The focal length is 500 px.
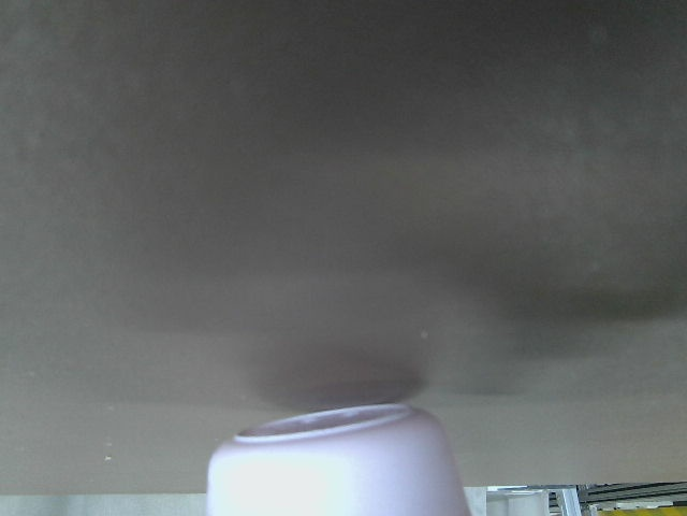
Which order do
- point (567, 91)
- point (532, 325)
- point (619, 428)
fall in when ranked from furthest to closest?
point (619, 428), point (532, 325), point (567, 91)

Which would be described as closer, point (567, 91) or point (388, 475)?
point (567, 91)

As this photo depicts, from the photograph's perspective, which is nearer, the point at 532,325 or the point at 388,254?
the point at 388,254

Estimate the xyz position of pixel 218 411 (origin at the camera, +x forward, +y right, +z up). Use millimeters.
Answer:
(140, -35, -42)

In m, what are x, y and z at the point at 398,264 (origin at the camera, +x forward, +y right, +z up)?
(0.065, 0.007, -0.001)

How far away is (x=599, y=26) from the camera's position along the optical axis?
34mm

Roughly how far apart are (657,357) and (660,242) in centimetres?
5.7

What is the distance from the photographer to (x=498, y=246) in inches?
2.42

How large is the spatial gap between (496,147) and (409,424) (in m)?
0.07

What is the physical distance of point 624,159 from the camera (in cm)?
4.7

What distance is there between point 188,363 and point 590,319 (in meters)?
0.07

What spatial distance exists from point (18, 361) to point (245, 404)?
56mm

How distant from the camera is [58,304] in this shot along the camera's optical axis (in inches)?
2.87

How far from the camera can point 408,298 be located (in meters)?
0.07

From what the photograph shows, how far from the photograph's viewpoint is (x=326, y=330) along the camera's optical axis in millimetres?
85

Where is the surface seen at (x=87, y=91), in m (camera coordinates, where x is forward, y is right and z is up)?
(0.038, -0.020, 0.013)

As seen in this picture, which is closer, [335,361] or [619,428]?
[335,361]

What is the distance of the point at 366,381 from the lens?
11.7 centimetres

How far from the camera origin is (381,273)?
6.7 centimetres

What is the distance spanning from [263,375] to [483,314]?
5.2 centimetres

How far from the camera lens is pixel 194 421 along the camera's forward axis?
0.499ft

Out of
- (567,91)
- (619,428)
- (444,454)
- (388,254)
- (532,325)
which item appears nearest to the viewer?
(567,91)

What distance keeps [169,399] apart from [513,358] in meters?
0.08
